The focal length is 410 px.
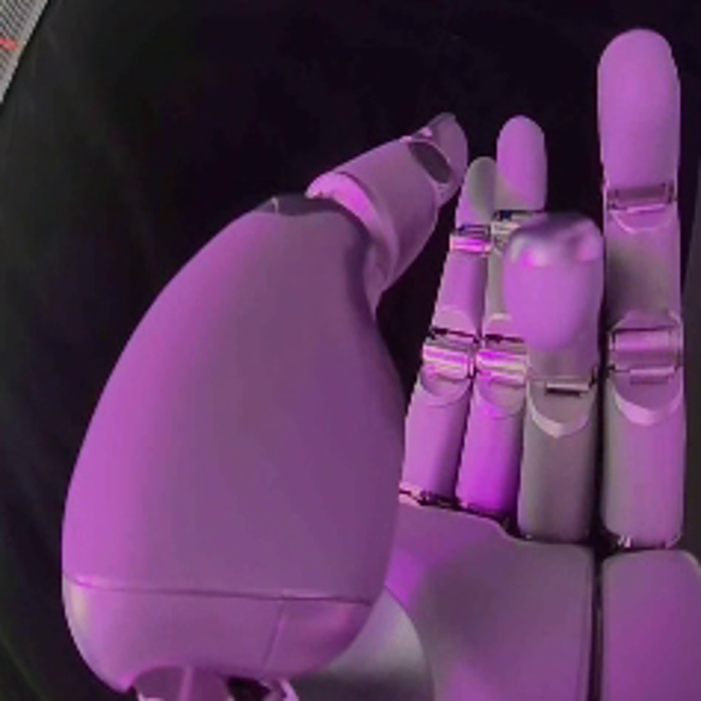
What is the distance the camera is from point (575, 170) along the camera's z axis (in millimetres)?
511

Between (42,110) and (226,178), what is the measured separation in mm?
665

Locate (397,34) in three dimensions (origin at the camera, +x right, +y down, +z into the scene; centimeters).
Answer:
(7.5, -41.8, 58.1)

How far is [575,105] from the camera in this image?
0.51 metres

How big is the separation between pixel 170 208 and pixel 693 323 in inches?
30.30

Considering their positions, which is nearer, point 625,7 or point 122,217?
point 625,7

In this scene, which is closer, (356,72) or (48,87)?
(356,72)

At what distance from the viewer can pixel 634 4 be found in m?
0.47

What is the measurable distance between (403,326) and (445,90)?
0.30 meters

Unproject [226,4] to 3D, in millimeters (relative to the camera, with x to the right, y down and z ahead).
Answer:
(-262, -544, 667)

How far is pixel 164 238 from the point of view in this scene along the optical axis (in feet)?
2.27

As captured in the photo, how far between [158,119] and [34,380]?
562 millimetres

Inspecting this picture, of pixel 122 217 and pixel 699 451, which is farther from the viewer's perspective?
pixel 122 217

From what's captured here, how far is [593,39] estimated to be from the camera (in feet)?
1.63

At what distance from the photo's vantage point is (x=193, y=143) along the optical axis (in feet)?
2.22

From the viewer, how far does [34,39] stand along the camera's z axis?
2.790ft

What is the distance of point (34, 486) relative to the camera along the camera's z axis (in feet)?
2.60

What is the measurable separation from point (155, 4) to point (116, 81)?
167mm

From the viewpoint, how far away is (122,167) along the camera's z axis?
0.72 m

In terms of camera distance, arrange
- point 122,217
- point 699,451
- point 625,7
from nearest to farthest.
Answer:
point 699,451 < point 625,7 < point 122,217

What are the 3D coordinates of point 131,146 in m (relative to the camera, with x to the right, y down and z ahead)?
(-0.456, -0.319, 0.718)

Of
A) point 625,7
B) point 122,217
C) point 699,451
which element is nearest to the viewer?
point 699,451

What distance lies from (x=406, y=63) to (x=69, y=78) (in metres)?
0.85
